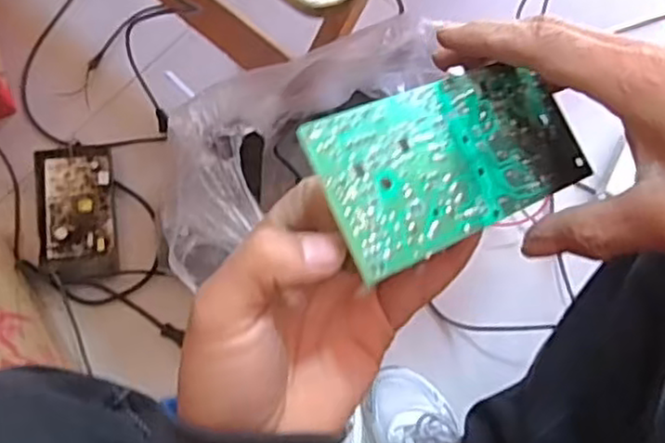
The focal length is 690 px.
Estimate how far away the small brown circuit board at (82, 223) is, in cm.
86.5
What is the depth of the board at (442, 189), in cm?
29.7
